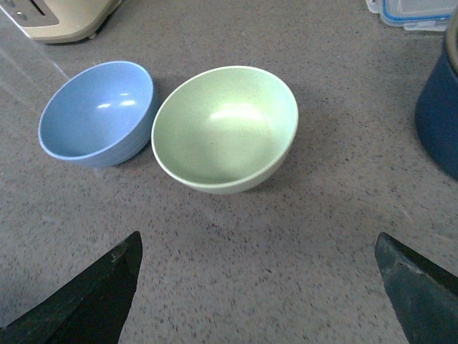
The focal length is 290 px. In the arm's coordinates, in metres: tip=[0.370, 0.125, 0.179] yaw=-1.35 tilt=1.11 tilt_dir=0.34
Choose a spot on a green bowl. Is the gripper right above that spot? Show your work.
Green bowl: at (226, 129)
Going straight down, the gripper lands at: (283, 305)
Error right in the picture: about -0.042 m
Error up in the picture: about 0.171 m
Picture right, in the arm's axes = (cos(yaw), sin(yaw)) = (cos(-1.35), sin(-1.35)) = (0.219, -0.976)
Picture up, in the arm's axes = (-sin(yaw), cos(yaw)) = (0.976, 0.219)
Move = error right * picture right + error up * picture up = -0.042 * (0.219, -0.976) + 0.171 * (0.976, 0.219) = (0.158, 0.078) m
Goal = tip + move = (0.370, 0.125) + (0.158, 0.078) = (0.528, 0.203) m
Distance to move = sqrt(0.158^2 + 0.078^2) = 0.176 m
Lined up (within 0.02 m)? 0.176 >= 0.02, so no
